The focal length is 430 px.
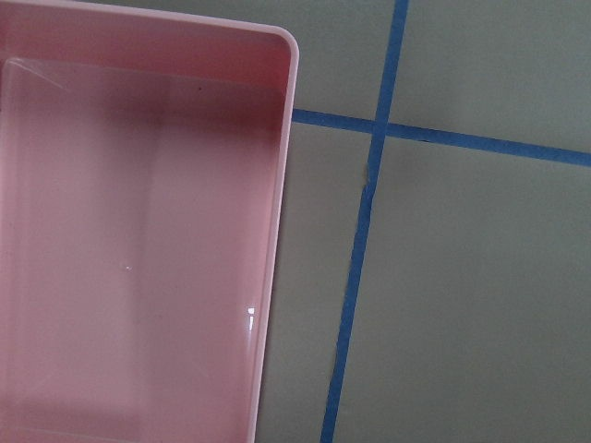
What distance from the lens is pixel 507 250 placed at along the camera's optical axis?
34.1 cm

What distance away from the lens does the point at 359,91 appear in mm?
331

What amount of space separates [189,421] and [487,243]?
0.284 meters

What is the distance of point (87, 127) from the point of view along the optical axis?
1.098ft

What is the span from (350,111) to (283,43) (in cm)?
11.1

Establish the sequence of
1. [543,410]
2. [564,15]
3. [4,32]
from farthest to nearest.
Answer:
1. [543,410]
2. [564,15]
3. [4,32]

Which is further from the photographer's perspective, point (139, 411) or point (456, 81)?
point (139, 411)

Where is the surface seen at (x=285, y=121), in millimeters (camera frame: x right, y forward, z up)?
(-6, 232, 54)

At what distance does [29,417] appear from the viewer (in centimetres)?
35.9

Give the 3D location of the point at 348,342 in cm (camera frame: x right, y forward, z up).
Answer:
(4.3, 35.0, -10.1)

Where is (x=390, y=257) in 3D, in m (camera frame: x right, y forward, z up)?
(0.075, 0.343, -0.030)

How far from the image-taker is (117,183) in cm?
33.9

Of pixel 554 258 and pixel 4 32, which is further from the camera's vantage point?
pixel 554 258

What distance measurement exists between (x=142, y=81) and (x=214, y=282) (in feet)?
0.549

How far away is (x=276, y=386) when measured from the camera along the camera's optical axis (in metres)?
0.354

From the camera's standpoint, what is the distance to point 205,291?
34.6 cm

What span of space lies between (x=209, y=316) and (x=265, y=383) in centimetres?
7.3

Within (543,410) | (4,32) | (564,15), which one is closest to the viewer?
(4,32)

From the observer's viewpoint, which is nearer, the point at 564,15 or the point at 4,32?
the point at 4,32

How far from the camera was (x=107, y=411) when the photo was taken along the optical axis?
1.172ft

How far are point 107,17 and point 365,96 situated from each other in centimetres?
18.5

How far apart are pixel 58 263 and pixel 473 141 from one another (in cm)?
34.5

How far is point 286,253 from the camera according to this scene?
343mm
